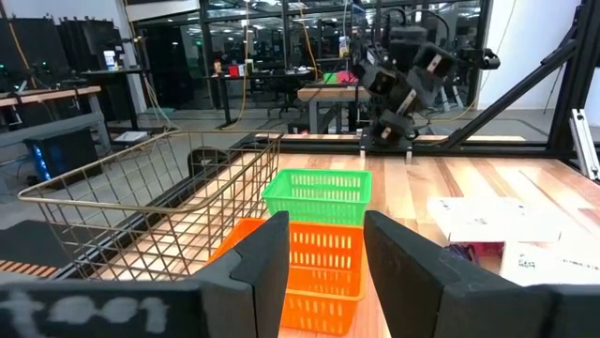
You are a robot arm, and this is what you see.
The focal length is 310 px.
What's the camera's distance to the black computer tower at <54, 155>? 112.2 inches
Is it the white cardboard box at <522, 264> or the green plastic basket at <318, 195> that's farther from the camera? the green plastic basket
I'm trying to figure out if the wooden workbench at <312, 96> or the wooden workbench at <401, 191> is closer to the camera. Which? the wooden workbench at <401, 191>
